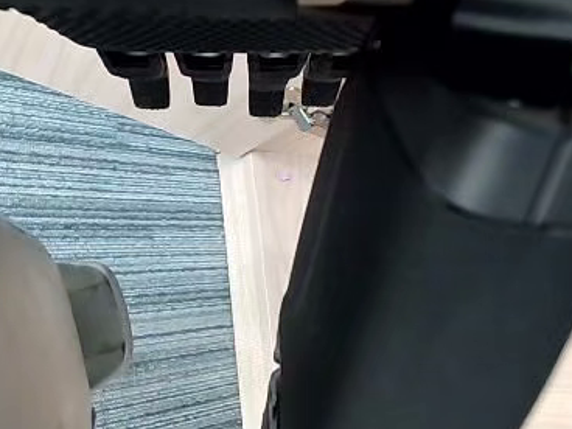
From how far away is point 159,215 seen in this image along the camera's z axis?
0.511 metres

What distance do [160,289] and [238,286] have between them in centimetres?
9.0

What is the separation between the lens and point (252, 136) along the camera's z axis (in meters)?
0.477

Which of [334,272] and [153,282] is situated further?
[153,282]

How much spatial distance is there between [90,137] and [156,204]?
100 mm

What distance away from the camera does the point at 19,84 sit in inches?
17.58

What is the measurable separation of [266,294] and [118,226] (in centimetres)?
17.5

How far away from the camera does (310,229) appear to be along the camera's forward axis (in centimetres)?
6.8

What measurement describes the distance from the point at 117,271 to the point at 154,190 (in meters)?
0.098

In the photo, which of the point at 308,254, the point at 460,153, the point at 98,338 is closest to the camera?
the point at 460,153

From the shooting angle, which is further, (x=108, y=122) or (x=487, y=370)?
(x=108, y=122)

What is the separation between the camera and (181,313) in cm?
50.3

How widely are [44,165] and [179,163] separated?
5.83 inches

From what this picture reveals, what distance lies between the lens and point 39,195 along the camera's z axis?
438 millimetres

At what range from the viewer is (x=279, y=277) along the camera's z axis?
1.726ft

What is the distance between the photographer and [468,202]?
0.047 meters

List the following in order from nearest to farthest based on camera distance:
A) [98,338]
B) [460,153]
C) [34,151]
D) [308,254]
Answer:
1. [460,153]
2. [308,254]
3. [98,338]
4. [34,151]

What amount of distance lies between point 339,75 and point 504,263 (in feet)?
0.238

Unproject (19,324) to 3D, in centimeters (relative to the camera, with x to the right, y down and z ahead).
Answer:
(-4.7, 1.9, 8.0)

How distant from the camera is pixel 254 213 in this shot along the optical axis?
53.0 centimetres

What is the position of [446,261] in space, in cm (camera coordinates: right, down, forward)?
(1.7, 0.5, 5.1)

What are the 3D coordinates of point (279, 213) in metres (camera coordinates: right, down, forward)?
(-0.008, -0.002, 0.535)

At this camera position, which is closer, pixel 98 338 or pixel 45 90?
pixel 98 338
